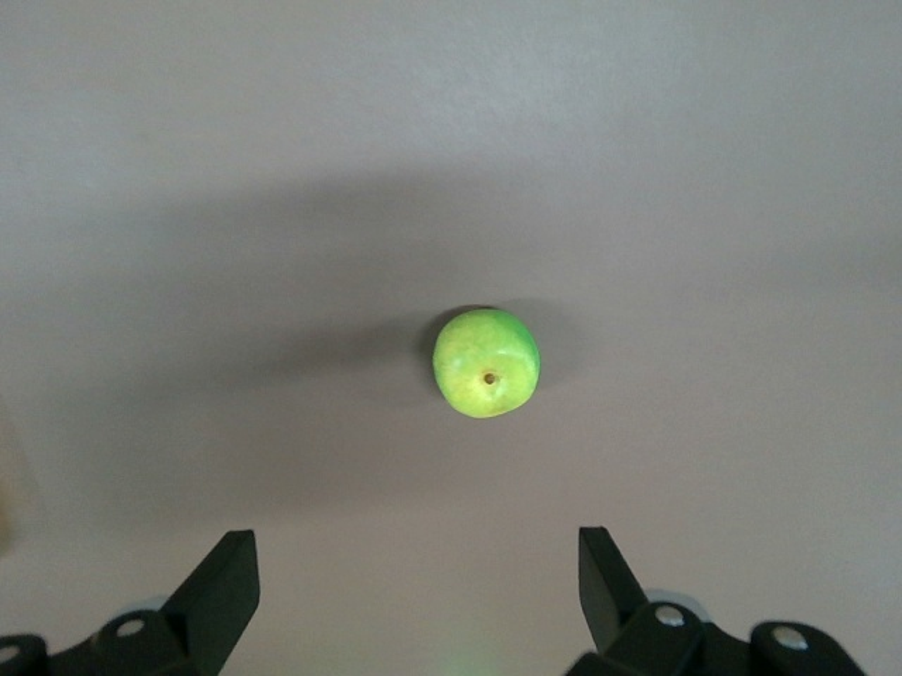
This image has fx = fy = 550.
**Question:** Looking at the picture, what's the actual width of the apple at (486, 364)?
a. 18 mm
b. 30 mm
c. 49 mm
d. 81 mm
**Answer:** d.

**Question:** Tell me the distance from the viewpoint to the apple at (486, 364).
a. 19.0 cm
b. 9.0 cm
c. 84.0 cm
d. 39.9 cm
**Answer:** d.

